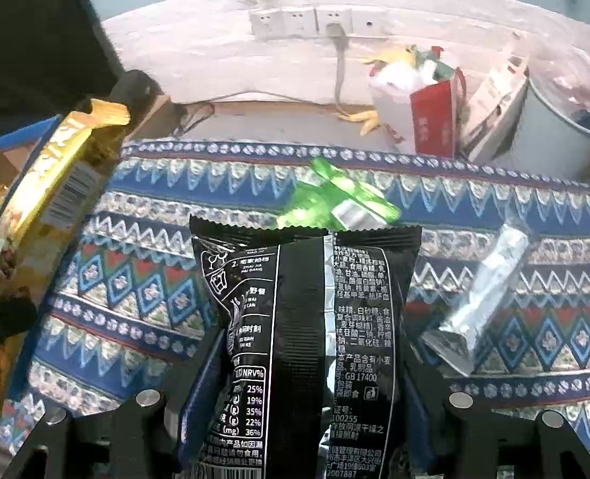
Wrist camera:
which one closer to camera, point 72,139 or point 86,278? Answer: point 72,139
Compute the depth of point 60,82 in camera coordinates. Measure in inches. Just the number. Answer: 27.2
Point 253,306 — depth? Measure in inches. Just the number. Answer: 3.9
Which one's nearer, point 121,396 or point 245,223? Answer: point 121,396
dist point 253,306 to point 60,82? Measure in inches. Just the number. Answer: 39.5
